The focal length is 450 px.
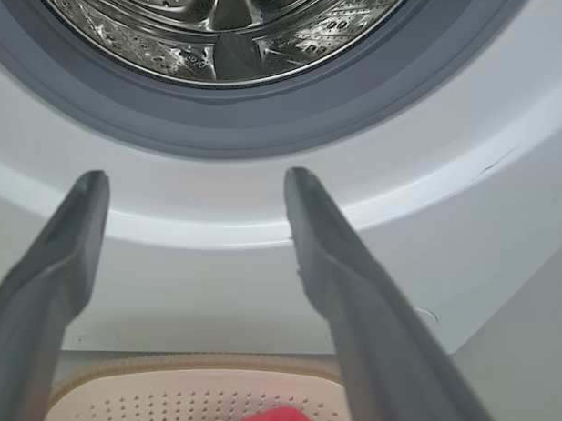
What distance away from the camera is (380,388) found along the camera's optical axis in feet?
0.22

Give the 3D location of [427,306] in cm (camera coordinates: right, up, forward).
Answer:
(14.1, -9.3, 48.6)

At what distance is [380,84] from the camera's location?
0.984ft

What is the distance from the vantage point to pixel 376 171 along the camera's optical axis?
35.7 cm

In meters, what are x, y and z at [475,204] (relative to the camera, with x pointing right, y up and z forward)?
(0.144, 0.006, 0.367)

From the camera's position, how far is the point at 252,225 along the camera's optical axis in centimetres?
37.9

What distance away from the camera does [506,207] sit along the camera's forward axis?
1.231ft

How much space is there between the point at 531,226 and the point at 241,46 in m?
0.39

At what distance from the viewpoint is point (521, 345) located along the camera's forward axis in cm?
64.2

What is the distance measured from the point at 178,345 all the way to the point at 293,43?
0.41 meters

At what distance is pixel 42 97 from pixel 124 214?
11.9 cm

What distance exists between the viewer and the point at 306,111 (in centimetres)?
31.6

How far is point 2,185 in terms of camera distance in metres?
0.30

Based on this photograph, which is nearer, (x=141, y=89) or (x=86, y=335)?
(x=141, y=89)

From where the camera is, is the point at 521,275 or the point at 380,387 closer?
the point at 380,387

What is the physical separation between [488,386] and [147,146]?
1.653 ft

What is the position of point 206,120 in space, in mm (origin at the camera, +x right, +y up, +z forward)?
(-54, 65, 317)

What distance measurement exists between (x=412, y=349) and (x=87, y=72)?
11.09 inches

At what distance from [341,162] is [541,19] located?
15.0 centimetres

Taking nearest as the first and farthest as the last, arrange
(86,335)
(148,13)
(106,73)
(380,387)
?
1. (380,387)
2. (106,73)
3. (86,335)
4. (148,13)

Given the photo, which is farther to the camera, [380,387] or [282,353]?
[282,353]

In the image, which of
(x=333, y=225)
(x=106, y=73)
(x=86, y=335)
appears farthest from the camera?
(x=86, y=335)

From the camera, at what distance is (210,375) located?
399mm
